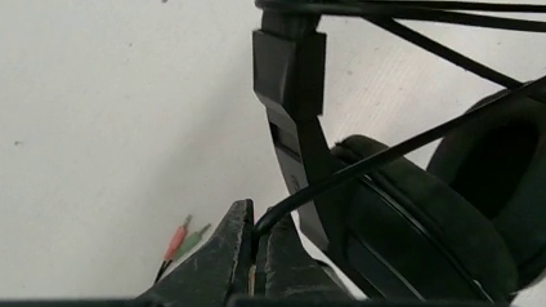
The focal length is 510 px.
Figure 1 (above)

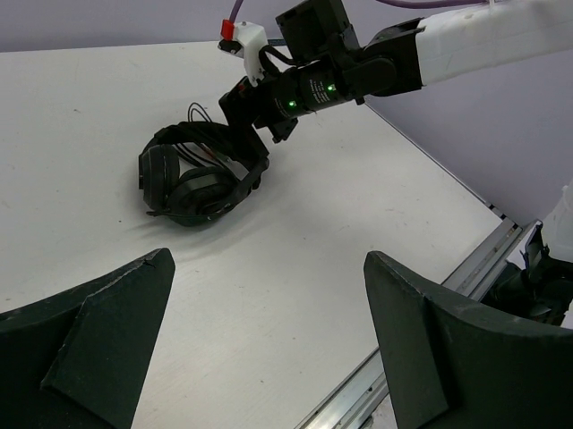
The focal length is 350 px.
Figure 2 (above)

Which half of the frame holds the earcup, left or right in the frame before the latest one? right
